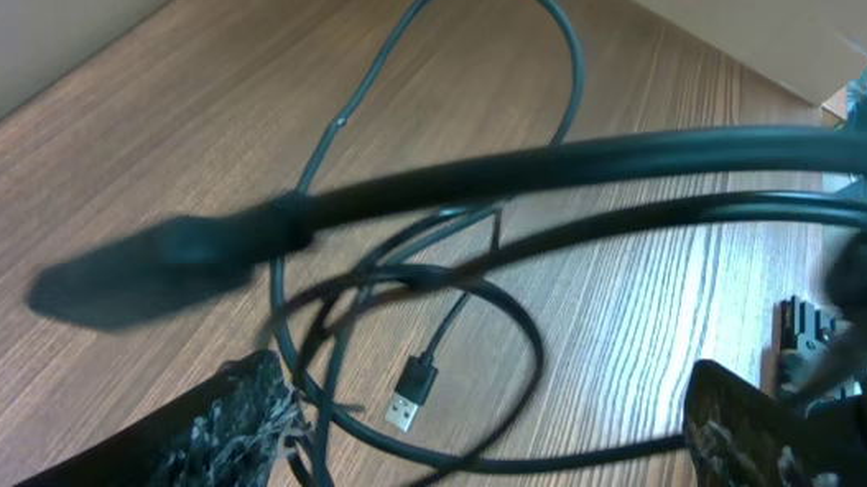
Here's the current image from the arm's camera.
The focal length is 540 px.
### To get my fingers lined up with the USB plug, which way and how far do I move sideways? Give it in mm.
left: 61mm

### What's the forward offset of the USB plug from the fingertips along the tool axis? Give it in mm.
249mm

